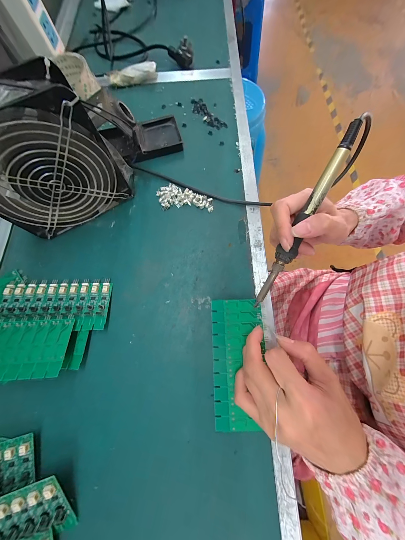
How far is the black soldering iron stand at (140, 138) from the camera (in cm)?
30.2
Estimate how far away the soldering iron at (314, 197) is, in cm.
19.3
